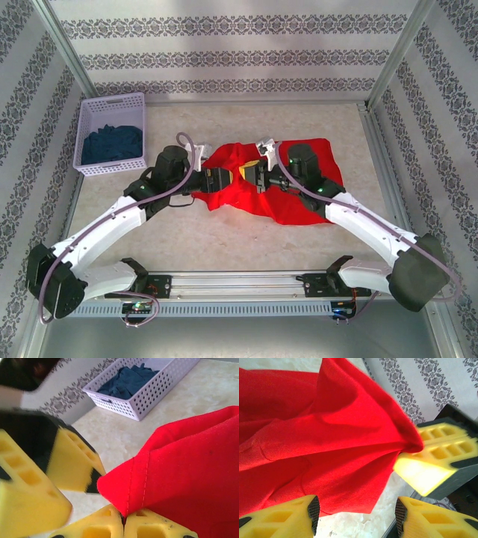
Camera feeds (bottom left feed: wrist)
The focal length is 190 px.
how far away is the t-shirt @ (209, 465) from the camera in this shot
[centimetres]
Estimated at 9.8 centimetres.

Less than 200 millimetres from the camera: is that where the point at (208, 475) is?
yes

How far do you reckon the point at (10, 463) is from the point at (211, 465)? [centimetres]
Looks like 10.6 centimetres.

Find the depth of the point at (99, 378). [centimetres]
Its depth is about 66.5 centimetres.

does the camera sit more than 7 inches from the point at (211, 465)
no

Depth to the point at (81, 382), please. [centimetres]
Roughly 68.6 centimetres.

